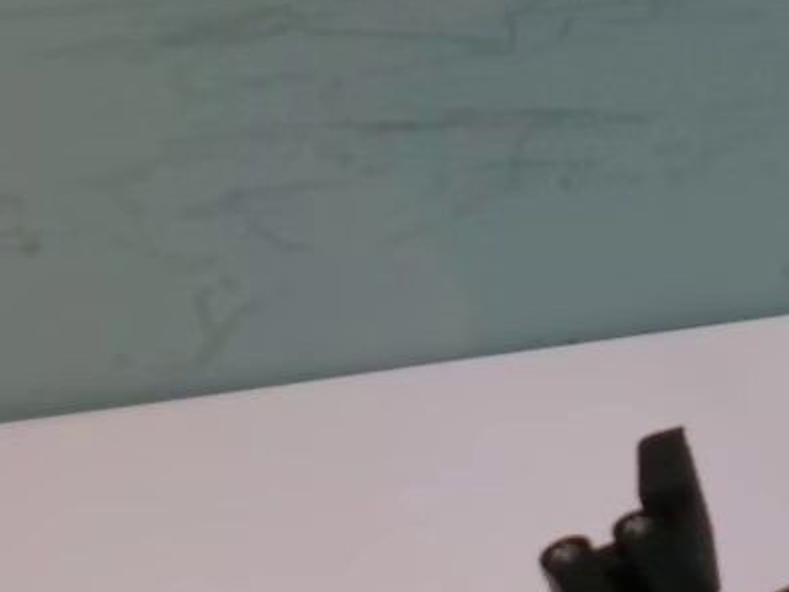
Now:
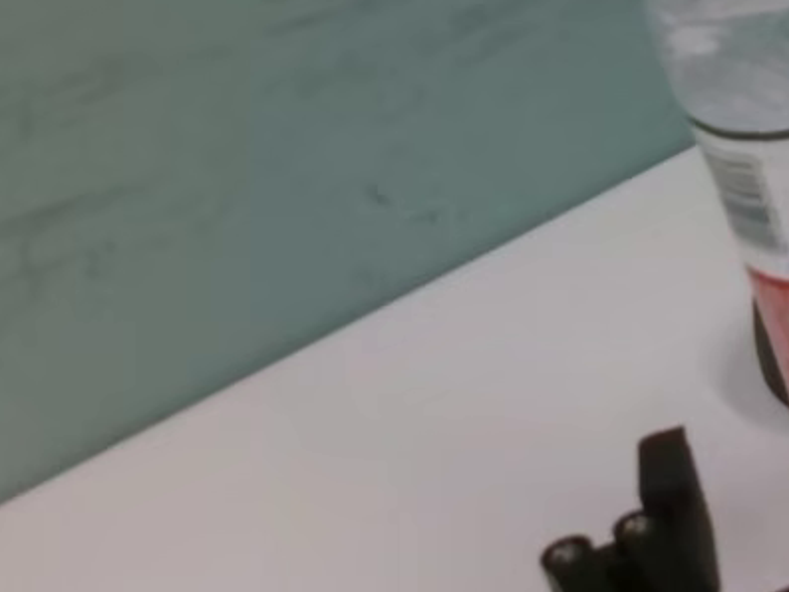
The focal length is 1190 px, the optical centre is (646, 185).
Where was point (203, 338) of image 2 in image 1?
[635, 281]
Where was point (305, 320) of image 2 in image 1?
[728, 299]
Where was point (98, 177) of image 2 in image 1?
[606, 97]
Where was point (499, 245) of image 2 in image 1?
out of view
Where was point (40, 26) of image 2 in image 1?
out of view
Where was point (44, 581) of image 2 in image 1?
[451, 449]
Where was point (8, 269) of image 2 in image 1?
[502, 155]
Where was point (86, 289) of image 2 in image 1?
[557, 197]
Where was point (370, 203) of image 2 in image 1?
out of view
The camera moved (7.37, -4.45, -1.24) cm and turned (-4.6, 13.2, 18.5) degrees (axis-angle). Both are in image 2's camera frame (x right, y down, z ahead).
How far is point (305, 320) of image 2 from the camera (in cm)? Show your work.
In image 1: (728, 299)
Lens distortion: small
Corrected for the turn = (728, 299) rotated by (4.6, -13.2, -18.5) degrees = (474, 217)
Shift in x = 474 - 305 = 169 px
Pixels from centre = 474 - 646 = -172 px
Depth = (focal length * move right - pixels from centre * move ahead) / shift = (1190 * 7.37 - (-172) * (-1.24)) / 169 = (8770.3 - 213.28) / 169 = 8557.02 / 169 = 50.6 cm
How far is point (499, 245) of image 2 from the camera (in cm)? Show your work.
In image 1: out of view, so can't triangulate
Depth by eye: about 54.3 cm
